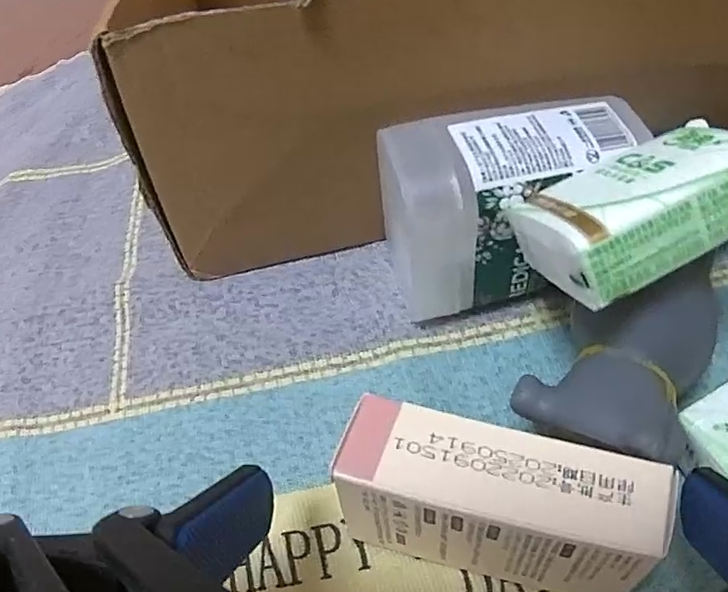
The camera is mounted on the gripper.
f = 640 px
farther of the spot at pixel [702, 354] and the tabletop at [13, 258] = The tabletop at [13, 258]
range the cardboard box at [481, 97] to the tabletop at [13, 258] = 22.0 centimetres
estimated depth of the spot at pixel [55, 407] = 21.4 centimetres
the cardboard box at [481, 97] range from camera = 19.3 centimetres
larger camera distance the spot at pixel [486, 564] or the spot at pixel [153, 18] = The spot at pixel [153, 18]
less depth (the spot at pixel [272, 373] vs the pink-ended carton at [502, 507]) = The pink-ended carton at [502, 507]
